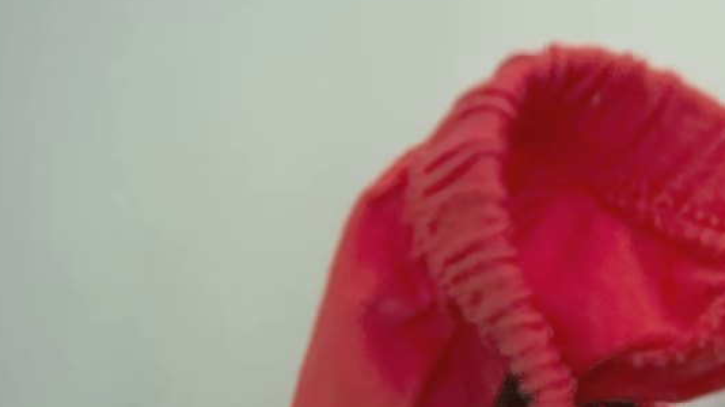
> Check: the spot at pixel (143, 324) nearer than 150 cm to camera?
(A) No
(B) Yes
(B) Yes
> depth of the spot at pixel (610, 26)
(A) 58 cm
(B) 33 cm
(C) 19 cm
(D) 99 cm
(A) 58 cm
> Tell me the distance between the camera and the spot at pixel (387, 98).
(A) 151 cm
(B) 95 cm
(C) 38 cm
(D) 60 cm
(D) 60 cm
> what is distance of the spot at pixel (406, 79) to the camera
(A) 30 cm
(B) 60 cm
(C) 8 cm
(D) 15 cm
(B) 60 cm
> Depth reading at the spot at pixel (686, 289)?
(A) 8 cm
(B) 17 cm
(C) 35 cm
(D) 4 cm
(A) 8 cm
